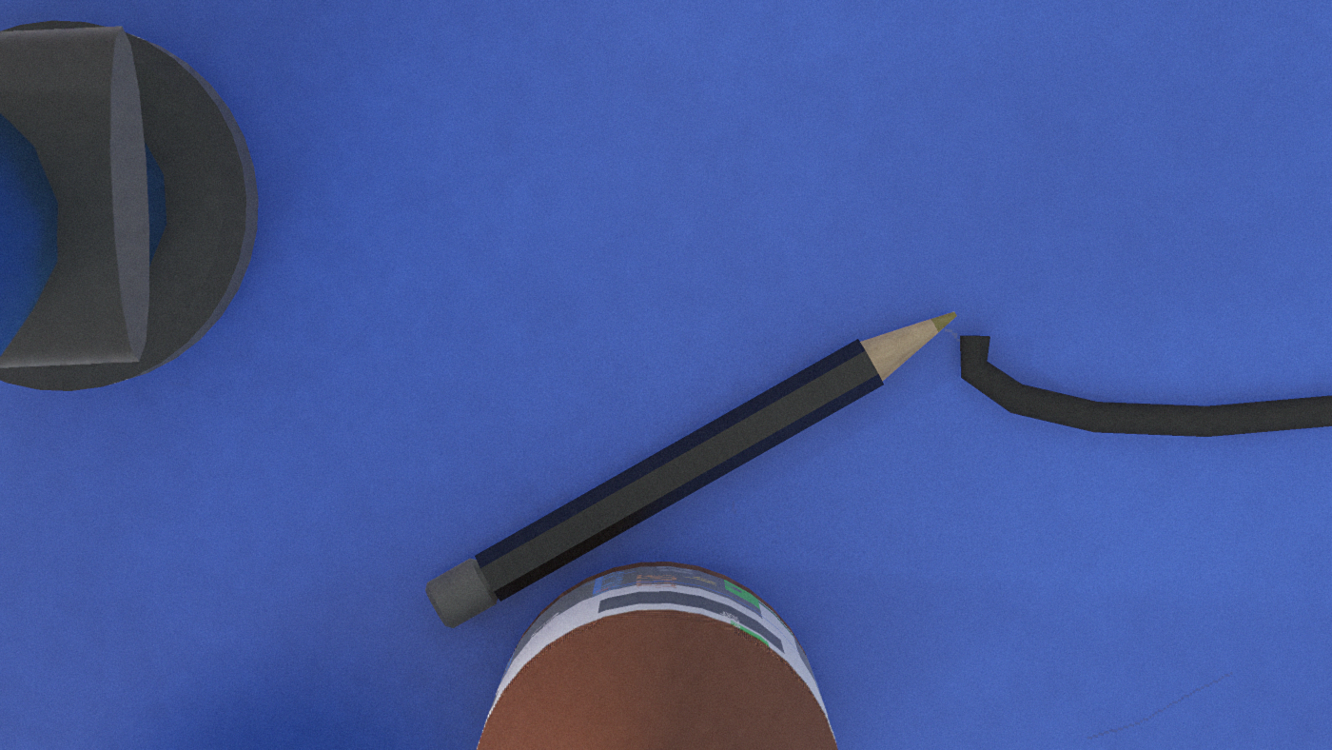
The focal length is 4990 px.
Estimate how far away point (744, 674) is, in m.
0.818
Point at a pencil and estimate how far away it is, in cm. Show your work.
Pixel: (675, 472)
Opposite edges: (434, 608), (956, 313)
Size in the image = √((956 − 434)² + (608 − 313)²) = 600 px
True size ≈ 11.5 cm
Distance = focal length × true size ÷ size in the image = 4990 × 11.5 ÷ 600 = 95.6 cm
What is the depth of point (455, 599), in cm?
95.8
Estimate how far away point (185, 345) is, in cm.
93.8
